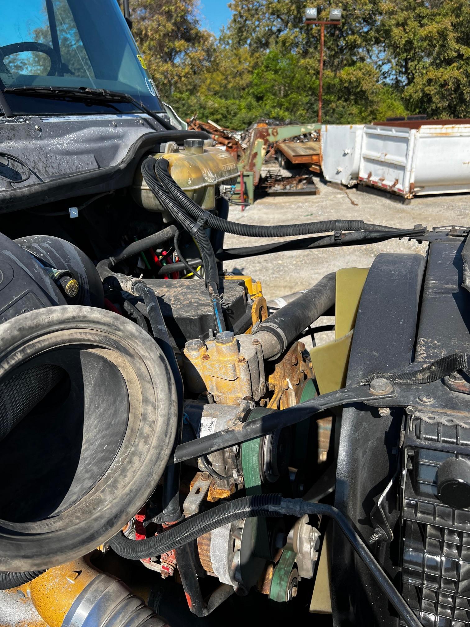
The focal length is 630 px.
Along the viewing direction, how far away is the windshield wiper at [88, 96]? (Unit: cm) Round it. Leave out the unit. 202
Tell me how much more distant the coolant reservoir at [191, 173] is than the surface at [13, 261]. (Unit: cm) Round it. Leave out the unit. 75
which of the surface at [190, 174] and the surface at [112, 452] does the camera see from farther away surface at [190, 174]
